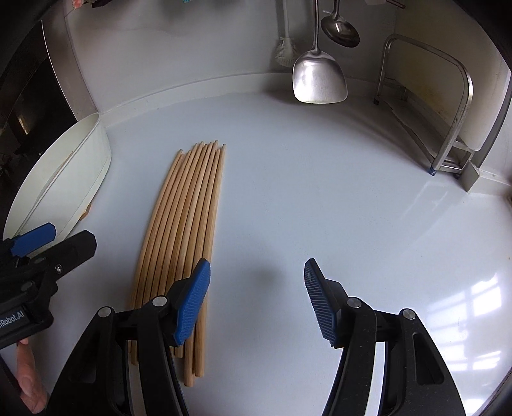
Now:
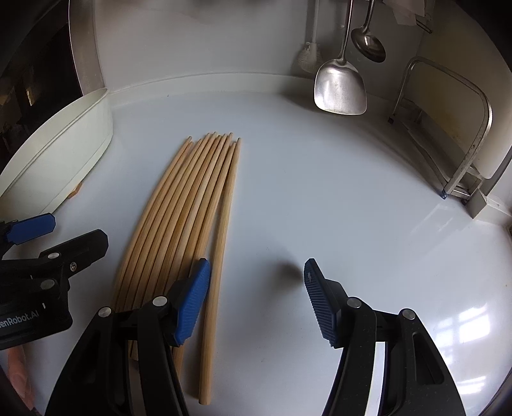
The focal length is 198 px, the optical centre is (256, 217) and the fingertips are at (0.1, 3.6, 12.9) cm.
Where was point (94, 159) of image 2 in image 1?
[99, 181]
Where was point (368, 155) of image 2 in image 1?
[350, 141]
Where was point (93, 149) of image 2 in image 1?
[96, 173]
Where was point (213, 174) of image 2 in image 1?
[203, 181]
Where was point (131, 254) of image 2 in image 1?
[143, 259]
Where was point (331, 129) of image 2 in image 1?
[314, 121]
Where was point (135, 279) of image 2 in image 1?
[149, 281]
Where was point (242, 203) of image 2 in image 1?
[230, 205]
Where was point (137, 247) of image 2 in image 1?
[148, 253]
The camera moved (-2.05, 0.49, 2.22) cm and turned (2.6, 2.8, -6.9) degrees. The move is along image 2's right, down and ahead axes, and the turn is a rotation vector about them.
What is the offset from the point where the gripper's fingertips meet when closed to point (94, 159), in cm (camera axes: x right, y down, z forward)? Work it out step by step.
In image 1: (99, 181)
Lens distortion: too large to triangulate
Estimated depth ≈ 18.2 cm
Right of the camera ≈ -20.9 cm
Down from the camera ≈ -7.5 cm
Offset = (right, down, depth) - fingertips = (-20.9, -7.5, 18.2) - (0.1, 3.6, 12.9) = (-21.0, -11.1, 5.3) cm
Between the fingers? no
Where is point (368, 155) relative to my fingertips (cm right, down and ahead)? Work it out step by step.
In image 1: (350, 141)
Lens distortion: too large to triangulate
Estimated depth ≈ 21.9 cm
Right of the camera ≈ 14.5 cm
Down from the camera ≈ -8.1 cm
Offset = (right, down, depth) - fingertips = (14.5, -8.1, 21.9) - (0.1, 3.6, 12.9) = (14.4, -11.7, 9.0) cm
Between the fingers? no
